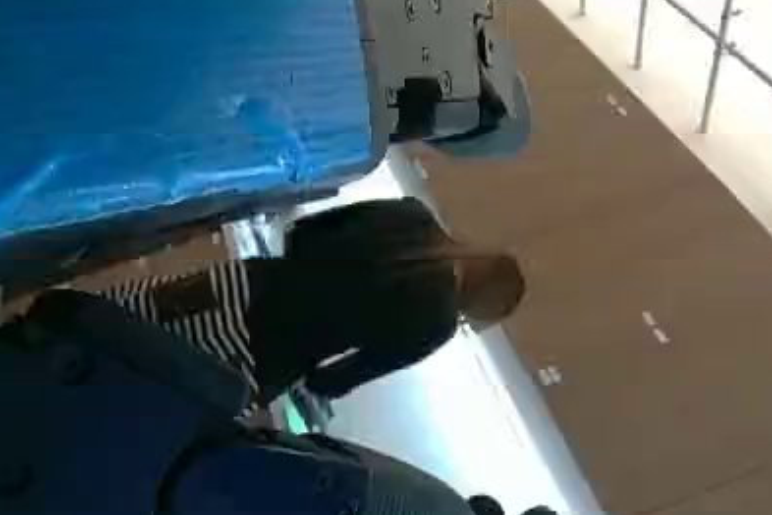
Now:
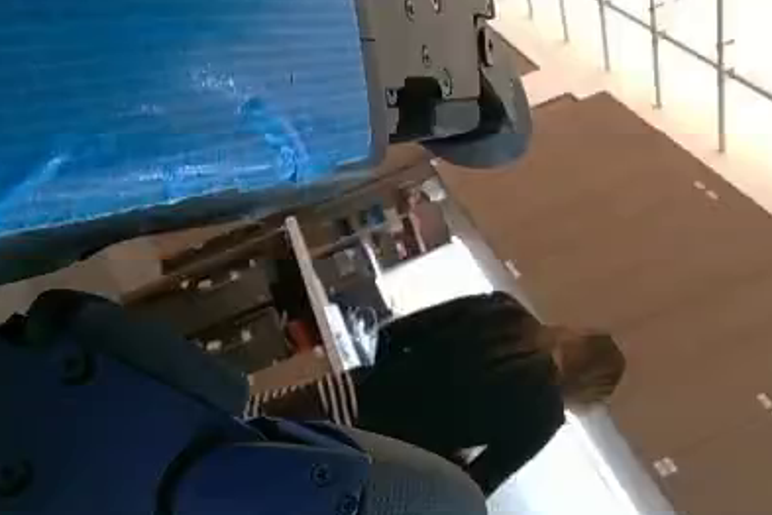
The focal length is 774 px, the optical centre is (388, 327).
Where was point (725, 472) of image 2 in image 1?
[605, 384]
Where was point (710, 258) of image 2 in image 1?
[613, 175]
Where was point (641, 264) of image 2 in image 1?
[547, 175]
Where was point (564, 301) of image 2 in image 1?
[469, 206]
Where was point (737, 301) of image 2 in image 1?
[634, 220]
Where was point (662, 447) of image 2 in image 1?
[549, 356]
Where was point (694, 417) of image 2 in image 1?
[581, 330]
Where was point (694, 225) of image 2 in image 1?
[602, 140]
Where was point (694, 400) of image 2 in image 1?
[583, 313]
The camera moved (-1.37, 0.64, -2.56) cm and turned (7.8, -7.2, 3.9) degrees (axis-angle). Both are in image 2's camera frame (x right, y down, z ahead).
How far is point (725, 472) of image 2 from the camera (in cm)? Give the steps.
Same point in image 1: (605, 384)
Lens distortion: small
Corrected for the turn = (605, 384) rotated by (-7.8, 7.2, -3.9) degrees = (727, 477)
Disparity in y = 477 - 472 = 5 px, too small to triangulate
Depth: about 207.4 cm
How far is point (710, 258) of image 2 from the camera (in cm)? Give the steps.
Same point in image 1: (613, 175)
Lens distortion: small
Corrected for the turn = (613, 175) rotated by (-7.8, 7.2, -3.9) degrees = (710, 259)
Disparity in y = 259 - 258 = 1 px, too small to triangulate
Depth: about 265.5 cm
